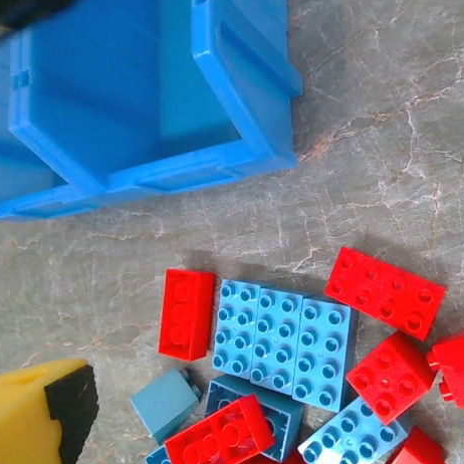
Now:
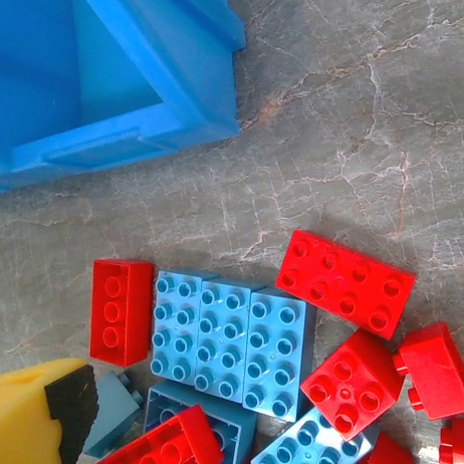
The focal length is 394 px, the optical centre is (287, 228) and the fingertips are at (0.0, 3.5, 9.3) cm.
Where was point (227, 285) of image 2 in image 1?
[282, 292]
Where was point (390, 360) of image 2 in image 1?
[423, 356]
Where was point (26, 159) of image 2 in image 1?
[120, 182]
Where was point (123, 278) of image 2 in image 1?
[190, 284]
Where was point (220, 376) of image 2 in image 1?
[273, 370]
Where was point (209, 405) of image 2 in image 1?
[262, 396]
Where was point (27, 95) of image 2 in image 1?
[119, 132]
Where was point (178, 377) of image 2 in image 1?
[236, 370]
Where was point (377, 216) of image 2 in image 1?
[412, 236]
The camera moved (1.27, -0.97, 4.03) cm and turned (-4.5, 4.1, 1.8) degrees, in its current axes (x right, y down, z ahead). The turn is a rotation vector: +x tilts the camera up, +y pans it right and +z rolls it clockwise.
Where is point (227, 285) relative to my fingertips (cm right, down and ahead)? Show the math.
In image 1: (282, 292)
Lens distortion: small
Without the rotation = (282, 292) rotated by (4.5, -4.1, -1.8) degrees = (255, 261)
Parallax in x = 255 - 227 = 28 px
Pixels from centre = 255 - 287 = -32 px
Depth = (focal length * move right - pixels from centre * move ahead) / parallax = (394 * 1.27 - (-32) * 4.03) / 28 = (500.38 - (-128.96)) / 28 = 629.34 / 28 = 22.5 cm
Right of the camera = (x - centre x) * depth / focal length = (227 - 287) * 22.5 / 394 = -3.4 cm
Down from the camera = (y - centre y) * depth / focal length = (285 - 228) * 22.5 / 394 = 3.3 cm
From the fingertips = (right, down, depth) - fingertips = (-3.4, 3.3, 22.5) - (0.0, 3.5, 9.3) = (-3.4, -0.2, 13.2) cm
Between the fingers? no
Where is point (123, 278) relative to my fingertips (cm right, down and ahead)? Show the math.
In image 1: (190, 284)
Lens distortion: small
Without the rotation = (190, 284) rotated by (4.5, -4.1, -1.8) degrees = (162, 257)
Parallax in x = 162 - 123 = 39 px
Pixels from centre = 162 - 287 = -125 px
Depth = (focal length * move right - pixels from centre * move ahead) / parallax = (394 * 1.27 - (-125) * 4.03) / 39 = (500.38 - (-503.75)) / 39 = 1004.13 / 39 = 25.7 cm
Right of the camera = (x - centre x) * depth / focal length = (123 - 287) * 25.7 / 394 = -10.7 cm
Down from the camera = (y - centre y) * depth / focal length = (278 - 228) * 25.7 / 394 = 3.3 cm
From the fingertips = (right, down, depth) - fingertips = (-10.7, 3.3, 25.7) - (0.0, 3.5, 9.3) = (-10.7, -0.2, 16.4) cm
Between the fingers? no
